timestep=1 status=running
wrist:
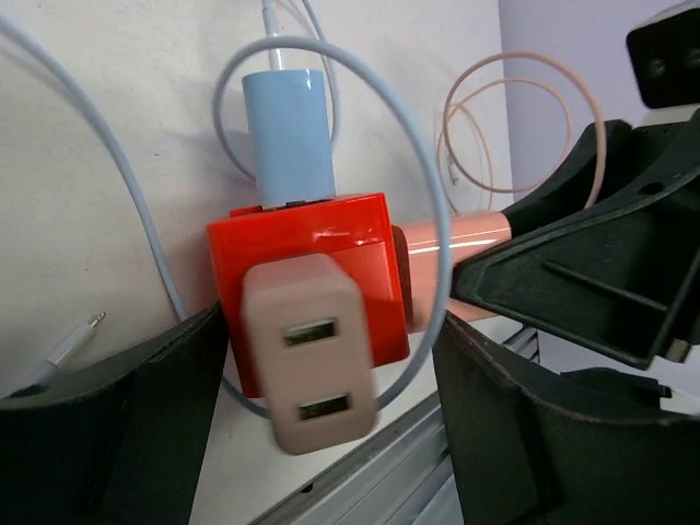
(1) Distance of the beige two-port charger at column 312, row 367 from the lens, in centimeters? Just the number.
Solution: 9.9
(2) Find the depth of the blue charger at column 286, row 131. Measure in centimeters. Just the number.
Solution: 13.2
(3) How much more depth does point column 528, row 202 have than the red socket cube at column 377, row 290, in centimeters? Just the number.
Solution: 6.7
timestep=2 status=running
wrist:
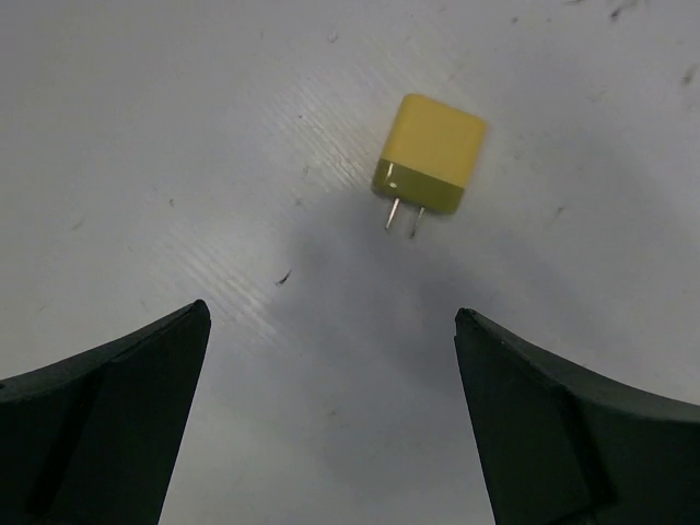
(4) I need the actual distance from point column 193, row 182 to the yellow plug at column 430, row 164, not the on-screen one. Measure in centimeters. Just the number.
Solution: 12.0
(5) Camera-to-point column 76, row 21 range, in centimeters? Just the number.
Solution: 20.9
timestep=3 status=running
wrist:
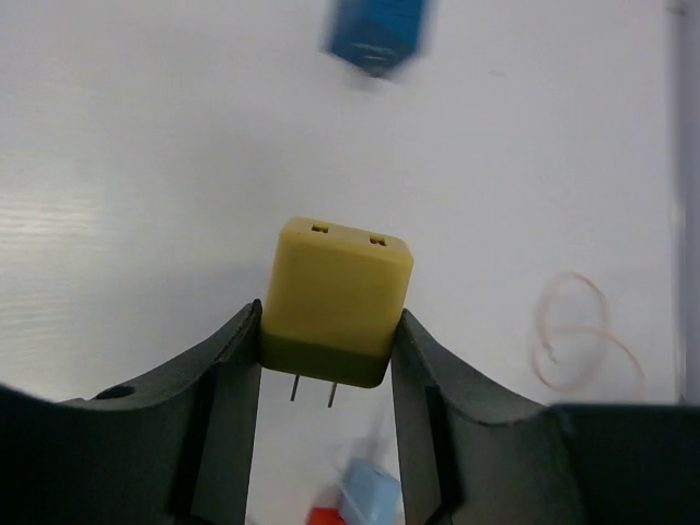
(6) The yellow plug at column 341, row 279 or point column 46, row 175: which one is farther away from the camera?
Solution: point column 46, row 175
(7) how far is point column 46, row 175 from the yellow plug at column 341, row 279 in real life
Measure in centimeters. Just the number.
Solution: 23.7
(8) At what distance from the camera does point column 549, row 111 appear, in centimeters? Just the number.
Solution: 50.4
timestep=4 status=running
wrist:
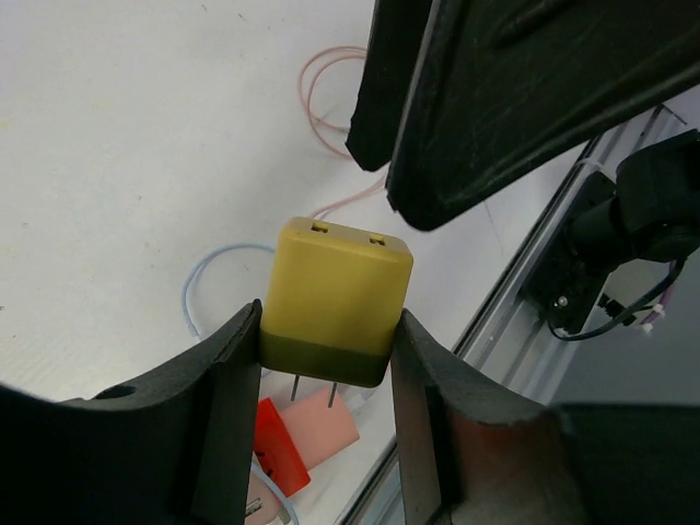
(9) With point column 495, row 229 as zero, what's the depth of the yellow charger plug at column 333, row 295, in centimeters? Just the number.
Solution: -31.3
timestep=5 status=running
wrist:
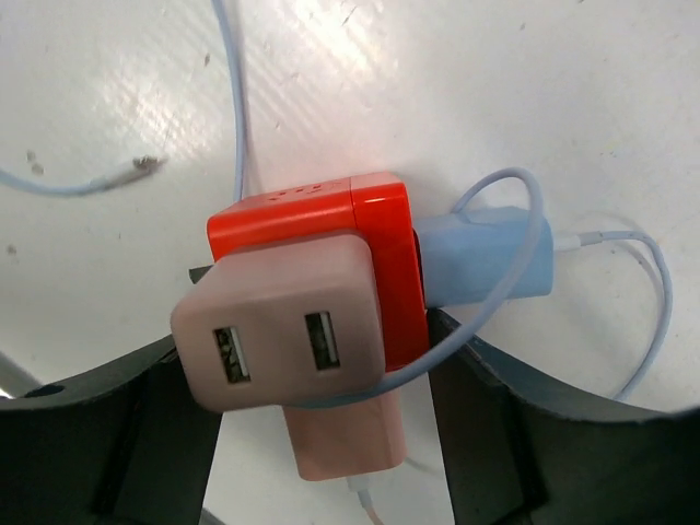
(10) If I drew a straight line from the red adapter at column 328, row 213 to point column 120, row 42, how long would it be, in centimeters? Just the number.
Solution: 11.8
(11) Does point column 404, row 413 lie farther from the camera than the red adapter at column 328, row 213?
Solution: Yes.
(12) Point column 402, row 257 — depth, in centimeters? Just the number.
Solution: 12.1
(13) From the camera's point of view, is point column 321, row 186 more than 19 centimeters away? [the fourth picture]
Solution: Yes.
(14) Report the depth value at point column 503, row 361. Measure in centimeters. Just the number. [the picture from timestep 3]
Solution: 45.8
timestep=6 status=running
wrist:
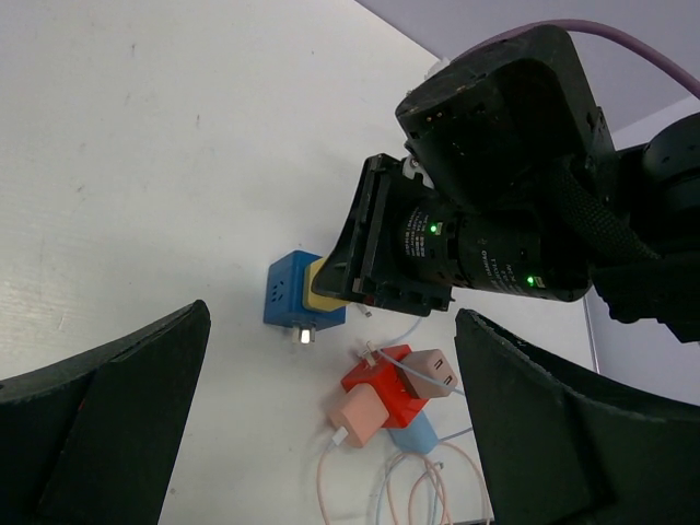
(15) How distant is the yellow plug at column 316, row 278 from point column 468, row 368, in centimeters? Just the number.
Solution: 22.5
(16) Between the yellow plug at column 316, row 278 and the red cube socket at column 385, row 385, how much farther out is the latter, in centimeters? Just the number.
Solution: 5.8
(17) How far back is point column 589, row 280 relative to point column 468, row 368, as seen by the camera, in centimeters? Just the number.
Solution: 6.9
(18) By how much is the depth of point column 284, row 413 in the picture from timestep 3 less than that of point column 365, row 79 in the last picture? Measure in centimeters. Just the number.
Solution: 26.7
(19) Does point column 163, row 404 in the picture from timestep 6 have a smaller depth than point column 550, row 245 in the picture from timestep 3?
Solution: Yes.
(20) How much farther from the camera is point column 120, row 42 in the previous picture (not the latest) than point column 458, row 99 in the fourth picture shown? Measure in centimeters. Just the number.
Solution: 8.7
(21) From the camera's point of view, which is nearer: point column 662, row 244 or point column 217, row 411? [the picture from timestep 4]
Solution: point column 217, row 411
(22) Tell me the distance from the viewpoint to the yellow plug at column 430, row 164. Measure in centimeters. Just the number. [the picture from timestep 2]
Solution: 19.1
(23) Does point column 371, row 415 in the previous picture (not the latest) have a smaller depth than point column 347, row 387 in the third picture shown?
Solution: Yes.
